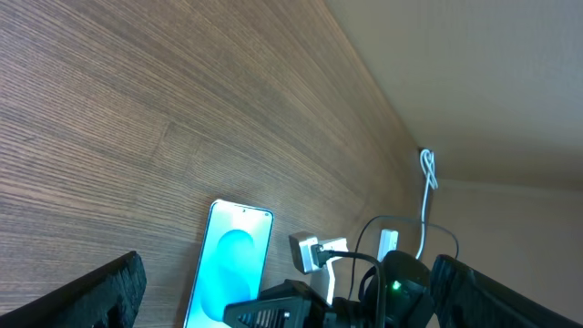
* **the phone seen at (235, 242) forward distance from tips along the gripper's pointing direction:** 18.7 cm.
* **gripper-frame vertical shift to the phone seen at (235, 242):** Down by 15.1 cm.
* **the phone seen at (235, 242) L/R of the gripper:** Left.
